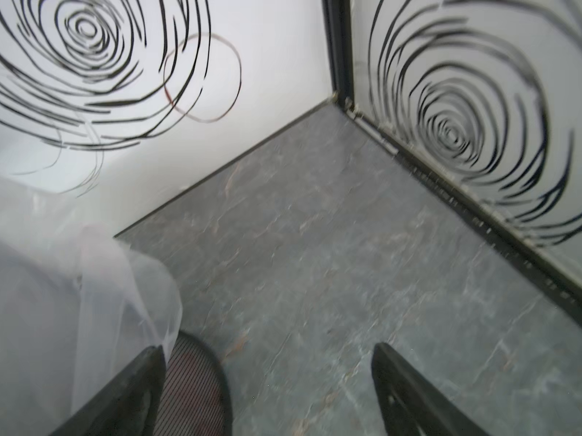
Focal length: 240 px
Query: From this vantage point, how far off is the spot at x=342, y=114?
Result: 42.4 cm.
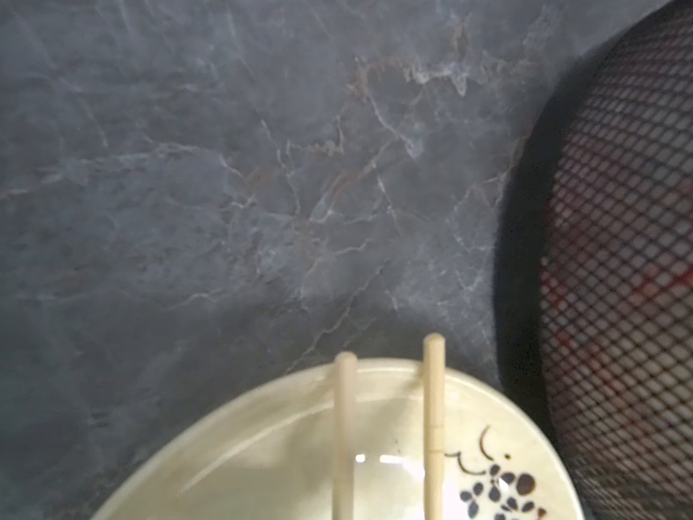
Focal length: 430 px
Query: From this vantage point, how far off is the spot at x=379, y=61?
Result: 12.4 cm.
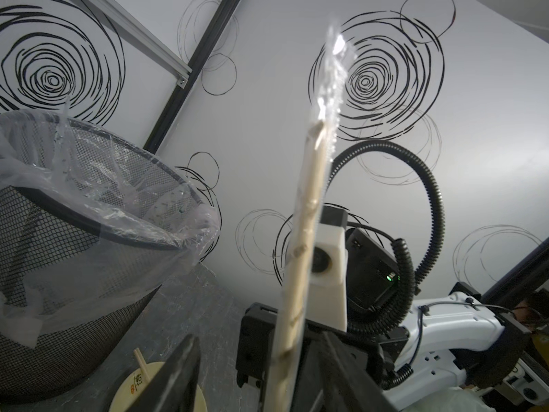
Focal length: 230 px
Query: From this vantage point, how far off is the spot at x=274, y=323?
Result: 16.6 cm.
